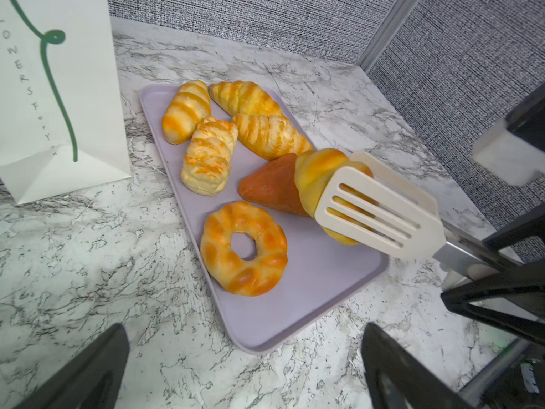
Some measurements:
Sideways, where's the lilac tray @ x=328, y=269 compared to the fingertips? right 12cm
What distance lies between the paper bag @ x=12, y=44 and the tips of the gripper? about 23cm
Figure out the distance from the fingertips to the orange-brown pastry @ x=245, y=277. about 15cm
how far do I still have to push forward to be even with the lilac tray about 18cm
